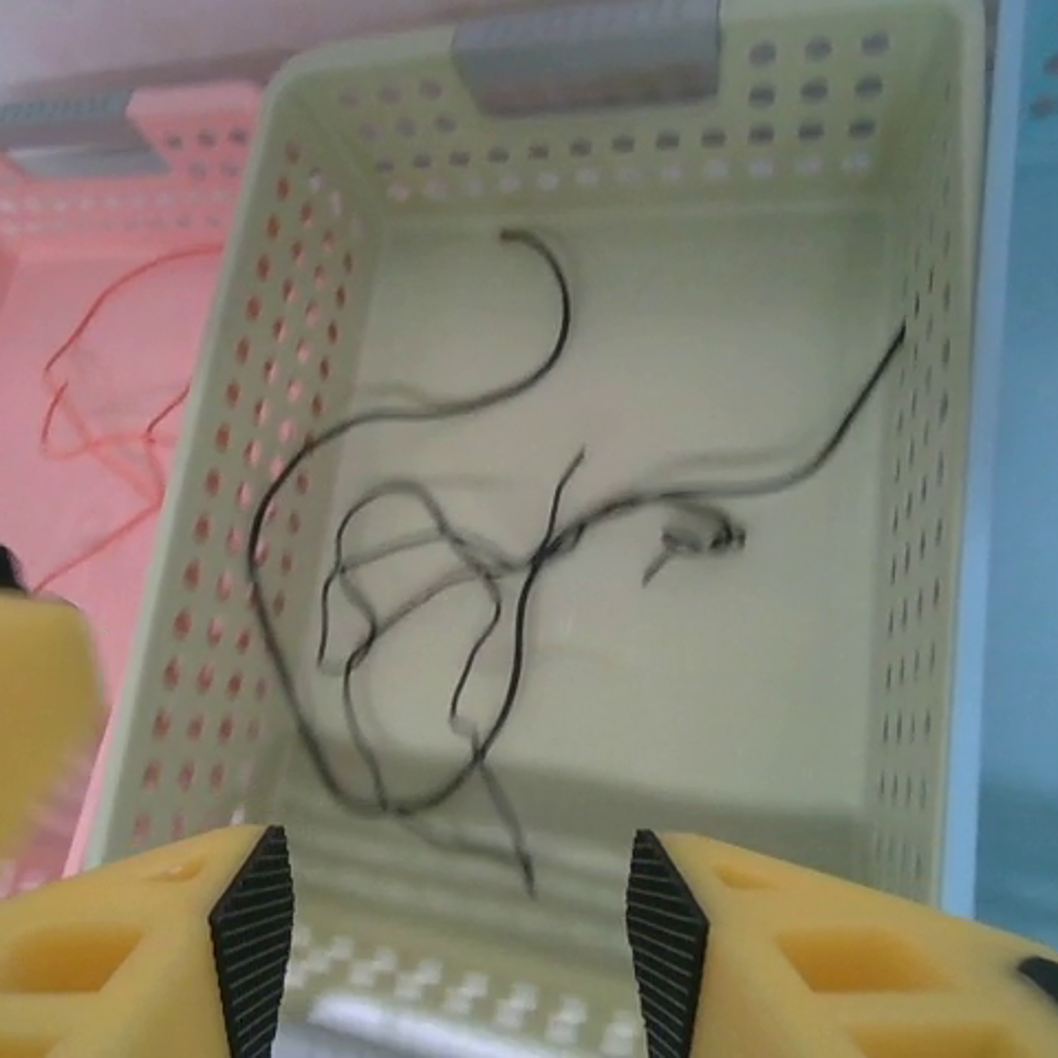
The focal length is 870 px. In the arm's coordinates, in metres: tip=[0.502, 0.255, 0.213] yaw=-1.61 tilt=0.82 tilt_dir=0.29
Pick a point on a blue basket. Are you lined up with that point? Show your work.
Blue basket: pixel (1056, 732)
Where the gripper would land if lowered vertically: (666, 835)
Offset right in the image ≈ 0.107 m
Offset up in the image ≈ 0.027 m
Image right, in the arm's axes = (cos(yaw), sin(yaw)) = (cos(-1.61), sin(-1.61)) = (-0.039, -0.999)
Image up, in the arm's axes = (-sin(yaw), cos(yaw)) = (0.999, -0.039)
Move = offset right * image right + offset up * image up = 0.107 * (-0.039, -0.999) + 0.027 * (0.999, -0.039) = (0.023, -0.108) m
New position = tip + move = (0.502, 0.255) + (0.023, -0.108) = (0.525, 0.147) m
Distance to move = sqrt(0.023^2 + (-0.108)^2) = 0.110 m
Lined up (within 0.02 m)? 0.110 >= 0.02, so no
